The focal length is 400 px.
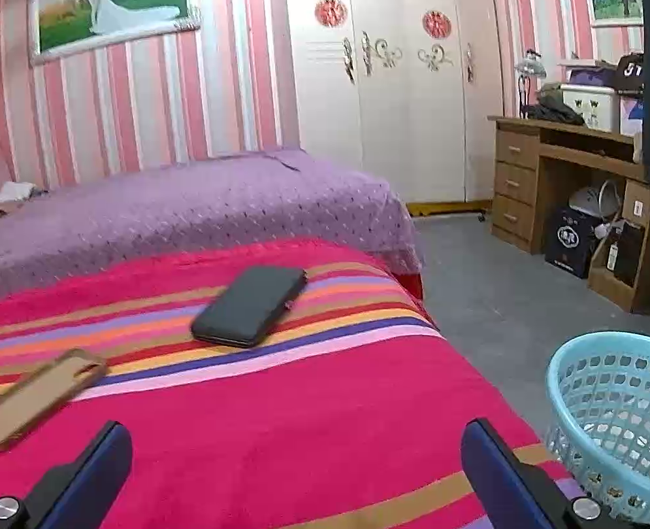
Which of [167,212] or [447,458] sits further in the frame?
[167,212]

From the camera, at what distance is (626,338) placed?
0.365 meters

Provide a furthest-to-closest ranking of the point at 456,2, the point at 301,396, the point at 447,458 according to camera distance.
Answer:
the point at 456,2
the point at 301,396
the point at 447,458

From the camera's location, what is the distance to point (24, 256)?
954 millimetres

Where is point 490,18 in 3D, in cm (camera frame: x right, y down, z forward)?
(129.1, -191.3, 249.5)

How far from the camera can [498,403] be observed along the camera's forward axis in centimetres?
29.0

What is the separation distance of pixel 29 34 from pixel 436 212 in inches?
135.49

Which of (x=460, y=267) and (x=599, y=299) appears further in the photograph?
(x=460, y=267)

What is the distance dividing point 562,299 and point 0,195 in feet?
11.292

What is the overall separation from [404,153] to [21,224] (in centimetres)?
229.8

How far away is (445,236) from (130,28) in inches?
105.16

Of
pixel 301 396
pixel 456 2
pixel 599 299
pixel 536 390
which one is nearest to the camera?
pixel 301 396

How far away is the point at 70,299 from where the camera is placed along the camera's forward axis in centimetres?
46.4

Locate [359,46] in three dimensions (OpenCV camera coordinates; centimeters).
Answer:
(24.4, -141.9, 234.3)

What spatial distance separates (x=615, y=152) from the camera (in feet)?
4.848

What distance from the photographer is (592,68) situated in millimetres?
1642

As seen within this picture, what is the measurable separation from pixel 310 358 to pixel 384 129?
246.1cm

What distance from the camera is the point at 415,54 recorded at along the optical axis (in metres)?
2.453

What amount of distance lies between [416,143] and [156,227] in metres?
2.071

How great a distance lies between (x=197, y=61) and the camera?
8.679 feet

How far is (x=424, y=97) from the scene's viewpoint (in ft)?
8.406

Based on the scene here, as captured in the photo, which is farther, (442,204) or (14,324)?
(442,204)

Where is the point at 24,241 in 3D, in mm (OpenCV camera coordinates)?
(-966, -105, 1047)
